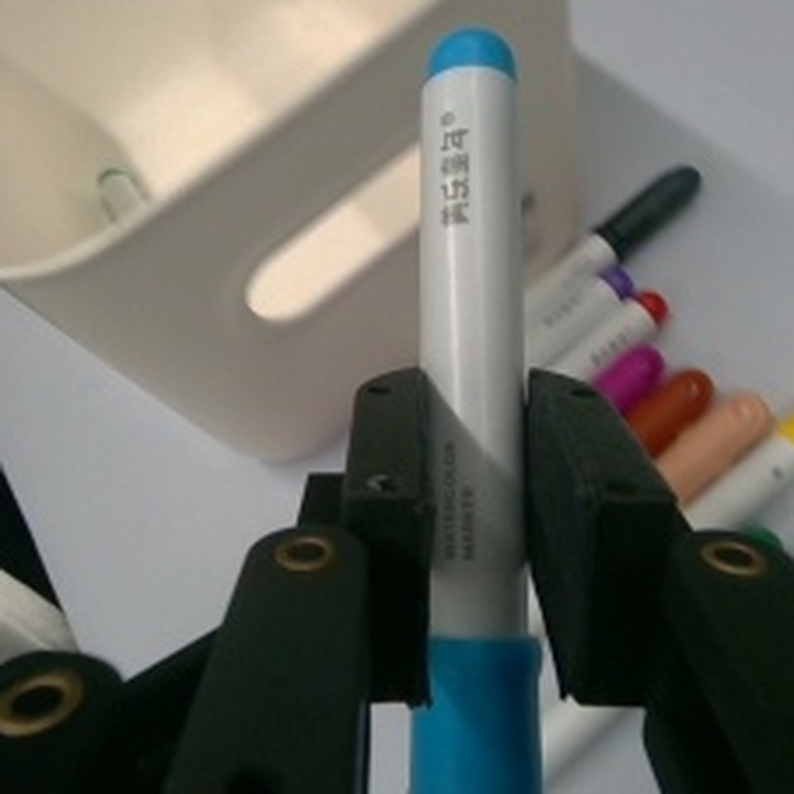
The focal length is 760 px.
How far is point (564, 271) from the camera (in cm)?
27.6
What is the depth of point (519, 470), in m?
0.098
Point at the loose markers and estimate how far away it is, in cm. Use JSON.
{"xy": [704, 428], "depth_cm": 23.8}
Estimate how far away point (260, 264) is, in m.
0.188
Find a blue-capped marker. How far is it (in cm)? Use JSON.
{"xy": [473, 306], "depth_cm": 9.9}
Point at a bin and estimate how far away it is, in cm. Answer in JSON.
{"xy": [180, 148], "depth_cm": 37.6}
